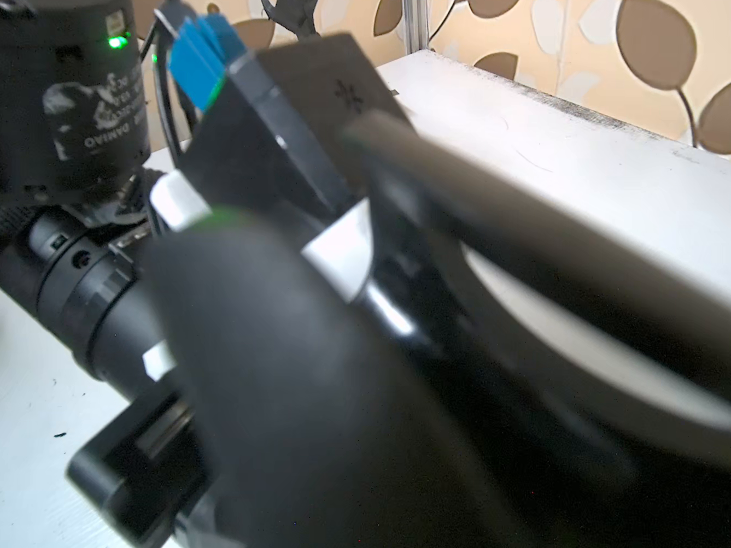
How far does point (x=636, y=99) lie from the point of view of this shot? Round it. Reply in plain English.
Maybe 17 inches.
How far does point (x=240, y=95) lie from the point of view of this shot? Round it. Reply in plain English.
Maybe 3 inches.
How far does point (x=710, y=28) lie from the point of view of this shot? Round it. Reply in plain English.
Maybe 13 inches.
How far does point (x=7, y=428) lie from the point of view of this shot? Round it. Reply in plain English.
Maybe 12 inches.
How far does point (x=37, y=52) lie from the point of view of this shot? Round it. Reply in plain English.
Maybe 4 inches.
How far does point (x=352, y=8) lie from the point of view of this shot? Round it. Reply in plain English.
Maybe 25 inches.
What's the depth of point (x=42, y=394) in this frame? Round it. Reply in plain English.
Estimated at 12 inches.
